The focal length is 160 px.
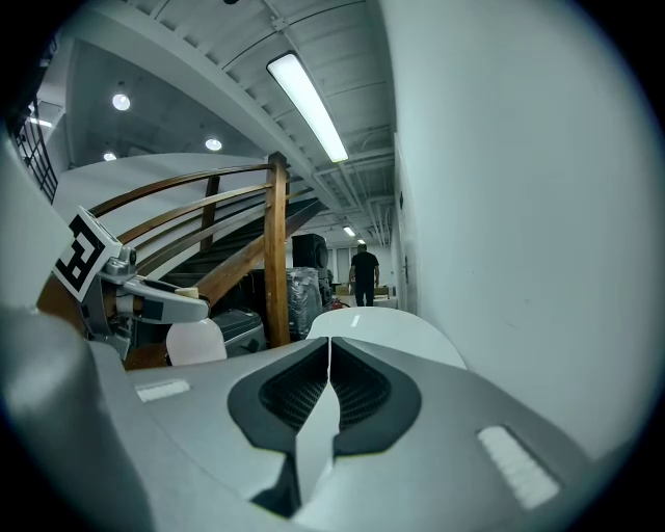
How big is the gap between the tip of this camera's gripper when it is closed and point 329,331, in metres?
0.612

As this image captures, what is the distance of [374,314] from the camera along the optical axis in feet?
2.855

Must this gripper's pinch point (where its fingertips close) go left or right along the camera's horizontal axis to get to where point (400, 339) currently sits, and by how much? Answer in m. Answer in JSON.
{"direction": "right", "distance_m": 0.260}

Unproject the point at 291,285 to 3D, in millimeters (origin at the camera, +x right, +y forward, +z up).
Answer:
(-475, 1748, -246)

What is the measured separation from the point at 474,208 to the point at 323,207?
8.844 ft

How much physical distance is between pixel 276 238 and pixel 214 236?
1.397 m

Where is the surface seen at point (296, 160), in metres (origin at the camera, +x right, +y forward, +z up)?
(-0.411, 1.566, 1.173)

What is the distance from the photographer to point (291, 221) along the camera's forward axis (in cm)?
184.0

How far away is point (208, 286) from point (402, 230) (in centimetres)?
198.9

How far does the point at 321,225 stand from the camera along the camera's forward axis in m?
3.439

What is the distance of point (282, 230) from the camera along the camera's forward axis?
142.6 centimetres

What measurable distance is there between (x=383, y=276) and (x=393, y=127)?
3540mm

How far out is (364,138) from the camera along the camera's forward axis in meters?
1.486

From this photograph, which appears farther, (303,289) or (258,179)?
(258,179)

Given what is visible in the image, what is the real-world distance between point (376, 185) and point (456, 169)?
2.260 meters

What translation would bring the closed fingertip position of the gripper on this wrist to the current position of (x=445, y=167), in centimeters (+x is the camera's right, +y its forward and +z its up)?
(37.0, 28.8, 36.3)

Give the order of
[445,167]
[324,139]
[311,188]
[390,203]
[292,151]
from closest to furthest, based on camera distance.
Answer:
[445,167] → [324,139] → [292,151] → [311,188] → [390,203]

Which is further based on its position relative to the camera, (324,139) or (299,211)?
(299,211)

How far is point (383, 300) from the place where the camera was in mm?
3655

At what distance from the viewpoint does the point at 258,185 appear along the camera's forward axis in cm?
120.1

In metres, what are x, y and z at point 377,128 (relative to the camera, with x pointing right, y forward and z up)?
(0.476, 1.324, 1.442)

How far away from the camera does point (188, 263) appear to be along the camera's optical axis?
4.559 ft

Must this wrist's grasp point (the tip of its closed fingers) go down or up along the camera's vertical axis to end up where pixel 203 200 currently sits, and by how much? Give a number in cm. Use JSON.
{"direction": "up", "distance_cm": 43.9}

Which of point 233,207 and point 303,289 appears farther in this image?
point 233,207

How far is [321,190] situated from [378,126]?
1234mm

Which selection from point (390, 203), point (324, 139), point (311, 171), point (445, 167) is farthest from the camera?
point (390, 203)

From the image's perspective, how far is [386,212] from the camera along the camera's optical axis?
9.787 ft
